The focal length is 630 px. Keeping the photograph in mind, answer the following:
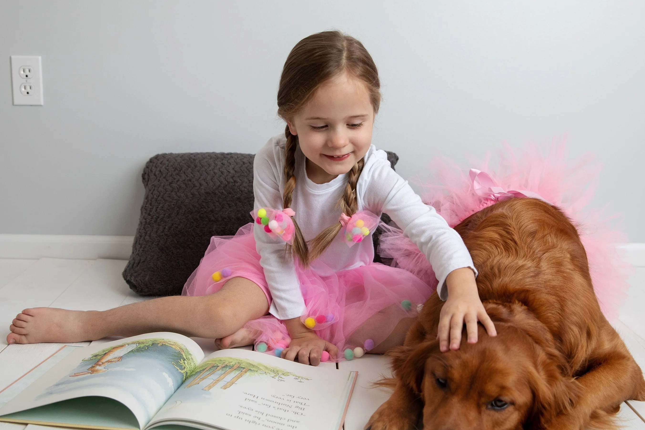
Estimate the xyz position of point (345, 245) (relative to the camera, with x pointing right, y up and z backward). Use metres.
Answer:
(0.06, -0.08, -1.70)

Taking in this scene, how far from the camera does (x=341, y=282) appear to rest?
1.71m

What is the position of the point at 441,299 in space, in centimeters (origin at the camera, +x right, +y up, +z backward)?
(25, -18, -132)

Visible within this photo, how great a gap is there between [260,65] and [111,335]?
1.00 m

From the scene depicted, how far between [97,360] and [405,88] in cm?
131

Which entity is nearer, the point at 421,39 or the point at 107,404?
the point at 107,404

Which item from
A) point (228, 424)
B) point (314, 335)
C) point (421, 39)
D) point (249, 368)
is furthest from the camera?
point (421, 39)

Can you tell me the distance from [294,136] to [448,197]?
0.53 meters

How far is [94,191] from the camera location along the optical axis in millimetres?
2186

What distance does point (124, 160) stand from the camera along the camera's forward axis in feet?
7.07

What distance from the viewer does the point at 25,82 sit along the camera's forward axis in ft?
6.81

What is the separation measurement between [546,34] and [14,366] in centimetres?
182

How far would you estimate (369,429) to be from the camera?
1141 mm

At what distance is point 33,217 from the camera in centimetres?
221

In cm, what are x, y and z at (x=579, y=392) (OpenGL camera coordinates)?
(46, -32, -113)

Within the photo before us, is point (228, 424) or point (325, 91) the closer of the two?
point (228, 424)

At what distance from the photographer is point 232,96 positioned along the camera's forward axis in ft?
6.91

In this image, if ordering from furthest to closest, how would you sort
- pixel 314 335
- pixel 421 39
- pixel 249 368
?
pixel 421 39
pixel 314 335
pixel 249 368

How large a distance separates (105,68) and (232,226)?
2.21 feet

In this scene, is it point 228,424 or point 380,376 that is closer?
point 228,424

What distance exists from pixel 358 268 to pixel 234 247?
0.35m

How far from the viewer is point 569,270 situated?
1323 mm

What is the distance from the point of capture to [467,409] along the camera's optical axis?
104 centimetres
